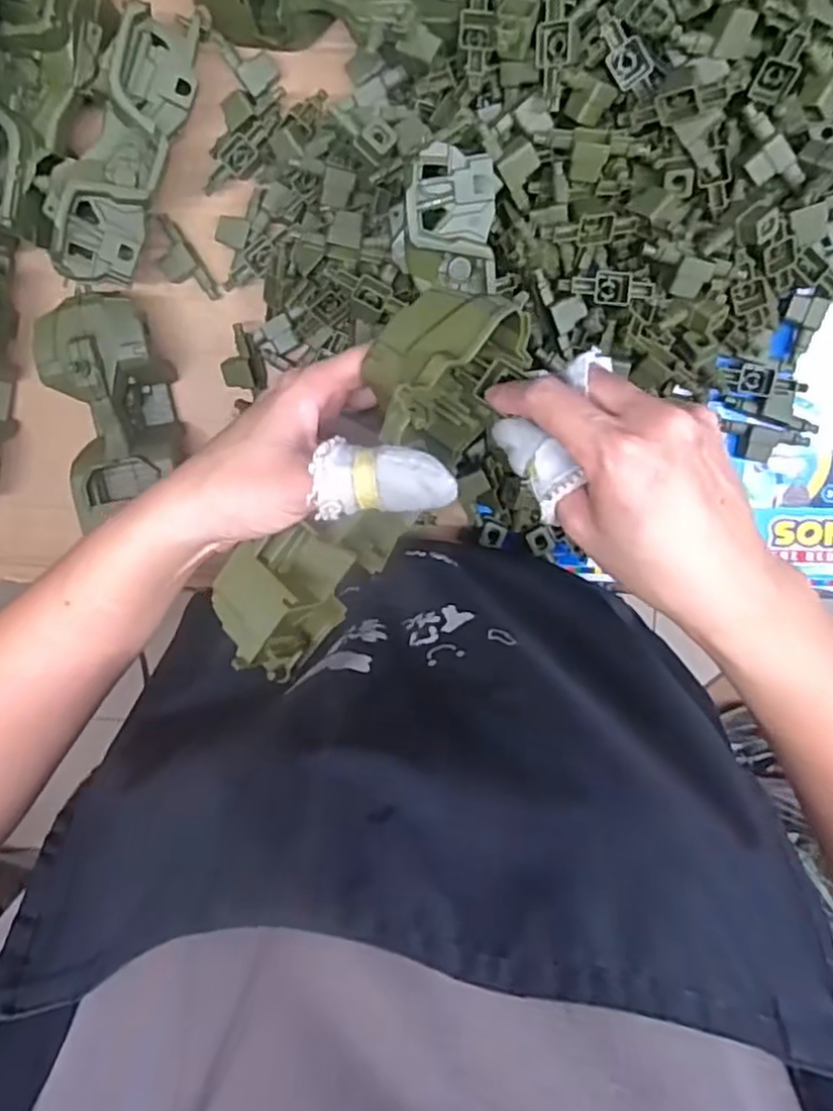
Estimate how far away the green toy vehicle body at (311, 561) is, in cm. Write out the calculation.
Edges: (491, 296), (240, 665)
Physical size: about 18.5 cm
Size in pixels = sqrt((491 - 240)^2 + (665 - 296)^2) = 446 px
Focal length: about 700 px
Depth = focal length * physical size / size in pixels = 700 * 18.5 / 446 = 29.0 cm
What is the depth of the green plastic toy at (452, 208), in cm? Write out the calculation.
Edges: (445, 143), (445, 288)
Physical size: about 8.7 cm
Size in pixels = 288 - 143 = 145 px
Depth = focal length * physical size / size in pixels = 700 * 8.7 / 145 = 42.0 cm
